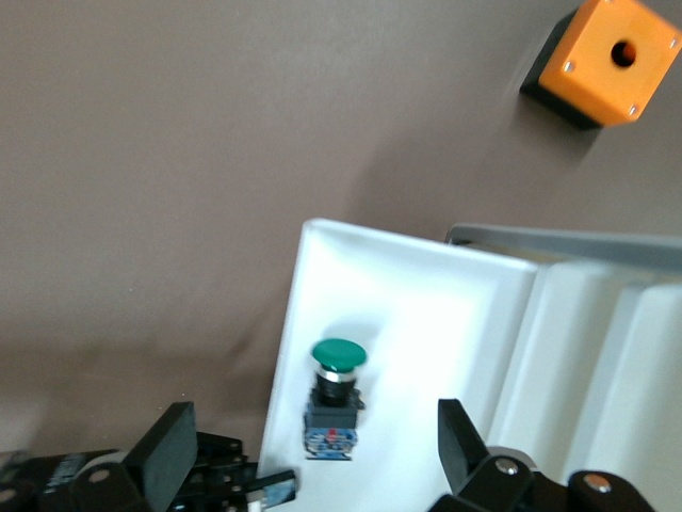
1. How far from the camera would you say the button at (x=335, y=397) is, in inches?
10.6 inches
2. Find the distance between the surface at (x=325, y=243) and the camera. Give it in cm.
27.3 centimeters
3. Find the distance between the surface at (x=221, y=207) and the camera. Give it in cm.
36.4 centimeters
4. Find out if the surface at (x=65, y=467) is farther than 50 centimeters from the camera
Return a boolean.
false
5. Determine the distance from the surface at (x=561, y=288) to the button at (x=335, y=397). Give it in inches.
6.1 inches
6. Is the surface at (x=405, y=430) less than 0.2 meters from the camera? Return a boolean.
false
